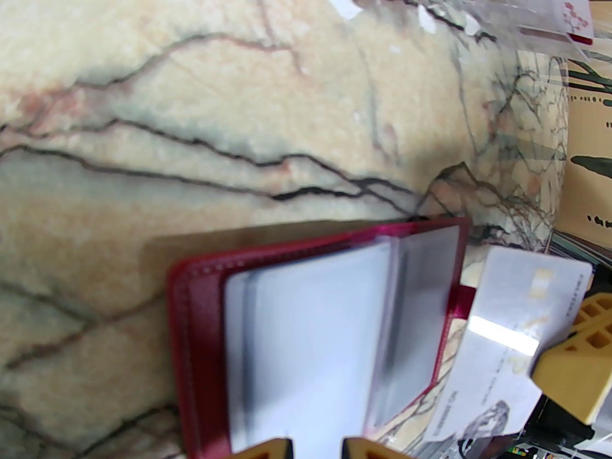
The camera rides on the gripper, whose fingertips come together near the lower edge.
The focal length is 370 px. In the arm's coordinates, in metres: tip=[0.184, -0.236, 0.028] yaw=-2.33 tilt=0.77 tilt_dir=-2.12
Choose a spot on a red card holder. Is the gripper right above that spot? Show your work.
Red card holder: pixel (196, 279)
Spot straight below the gripper: (265, 413)
Offset right in the picture ≈ -0.015 m
Offset up in the picture ≈ 0.045 m
Picture right, in the arm's axes = (cos(yaw), sin(yaw)) = (cos(-2.33), sin(-2.33)) = (-0.688, -0.725)
Picture up, in the arm's axes = (-sin(yaw), cos(yaw)) = (0.725, -0.688)
Move = offset right · picture right + offset up · picture up = -0.015 · (-0.688, -0.725) + 0.045 · (0.725, -0.688) = (0.043, -0.020) m
New position = tip + move = (0.184, -0.236) + (0.043, -0.020) = (0.227, -0.256) m
Length of the move = √(0.043² + (-0.020)²) = 0.047 m
Lined up (within 0.02 m)? 0.047 ≥ 0.02, so no
